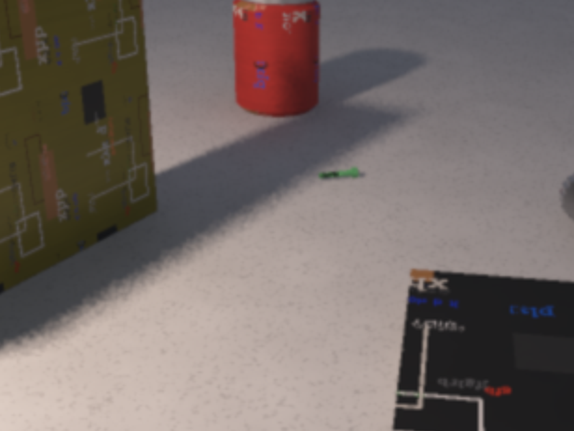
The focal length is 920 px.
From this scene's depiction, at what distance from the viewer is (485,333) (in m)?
0.514

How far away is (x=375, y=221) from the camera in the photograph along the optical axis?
685 mm

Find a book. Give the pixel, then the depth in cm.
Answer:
[554, 424], 43.5 cm

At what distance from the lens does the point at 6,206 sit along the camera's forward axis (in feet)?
1.879

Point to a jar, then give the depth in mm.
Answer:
(276,45), 873 mm

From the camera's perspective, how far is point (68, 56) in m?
0.591

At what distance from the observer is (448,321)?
20.70 inches

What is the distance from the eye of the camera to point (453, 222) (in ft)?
2.239
